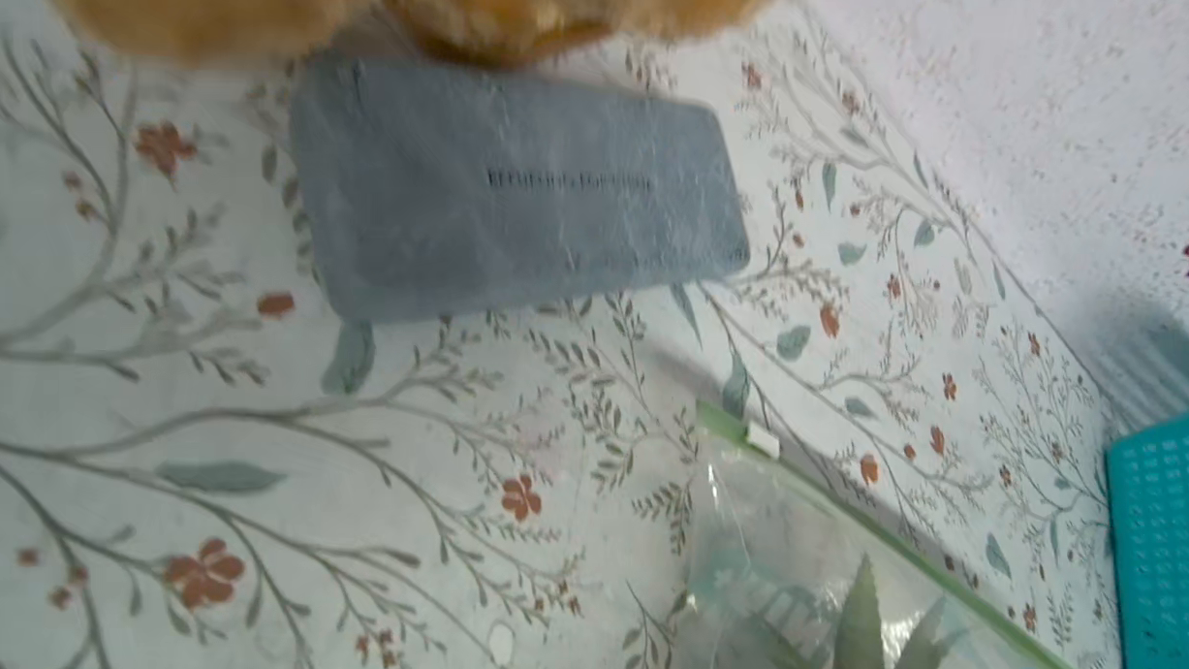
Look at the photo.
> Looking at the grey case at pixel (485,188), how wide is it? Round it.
Looks like 7 centimetres.
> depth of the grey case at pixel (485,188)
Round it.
20 centimetres, roughly.
